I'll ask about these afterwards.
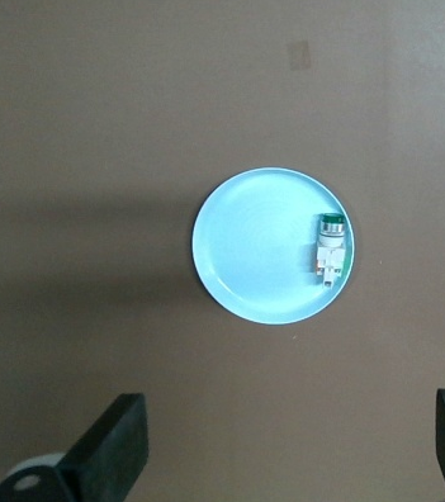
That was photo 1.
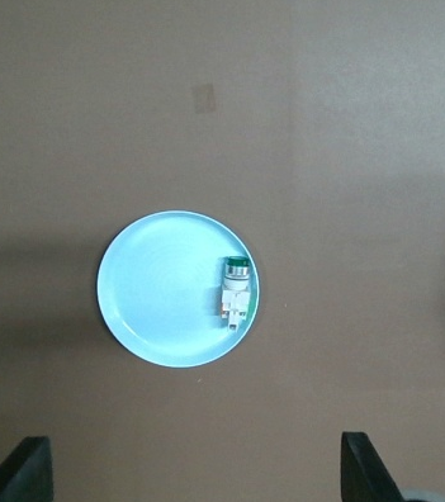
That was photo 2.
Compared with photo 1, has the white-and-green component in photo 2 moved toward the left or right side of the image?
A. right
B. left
B. left
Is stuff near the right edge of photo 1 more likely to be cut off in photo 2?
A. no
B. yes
A. no
